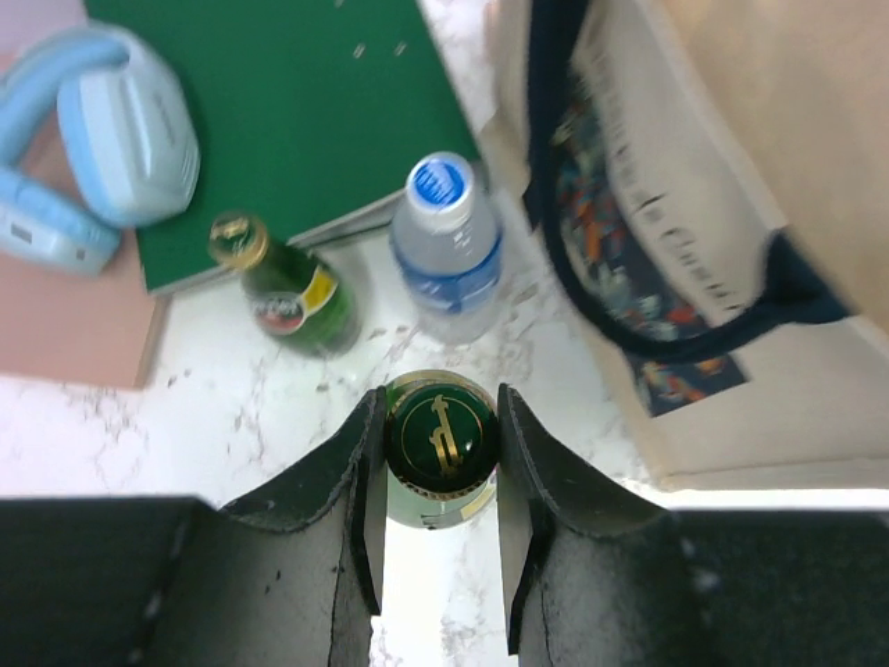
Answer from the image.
How does the canvas bag at pixel column 702, row 139 compare with the green book in distance from the camera? Pick farther or closer.
a) farther
b) closer
Answer:
b
Given the canvas bag at pixel column 702, row 139, is the green book left or right of it in the image?
a) right
b) left
Answer:
b
Measured against the canvas bag at pixel column 702, row 139, does the bottle cap at pixel column 439, row 191 sit left or right in the frame?
a) right
b) left
Answer:
b
Tell me whether the bottle cap at pixel column 439, row 191 has to head closer to the camera or farther from the camera to reach the green book.
a) closer
b) farther
Answer:
b
In the robot's view, is the bottle cap at pixel column 439, row 191 narrower than 5.8 centimeters?
a) No
b) Yes
Answer:
b
